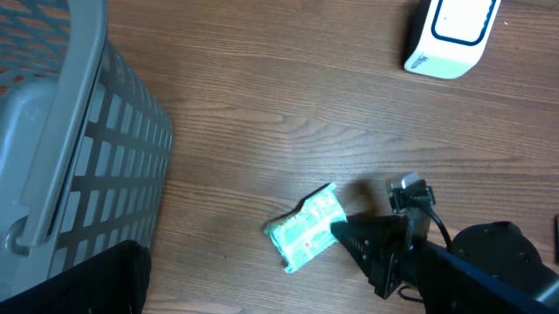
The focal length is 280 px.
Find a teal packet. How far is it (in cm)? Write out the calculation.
Location: (300, 234)
Edge pixels: (279, 249), (341, 207)
Size in pixels = √((341 - 279)² + (249 - 207)²) = 75 px
Physical size ≈ 10.3 cm
Distance = focal length · physical size / size in pixels = 280 · 10.3 / 75 = 38.5 cm
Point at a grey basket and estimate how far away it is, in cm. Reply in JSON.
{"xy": [53, 112], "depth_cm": 13.5}
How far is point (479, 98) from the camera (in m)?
0.442
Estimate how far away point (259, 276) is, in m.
0.404
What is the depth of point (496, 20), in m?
0.456
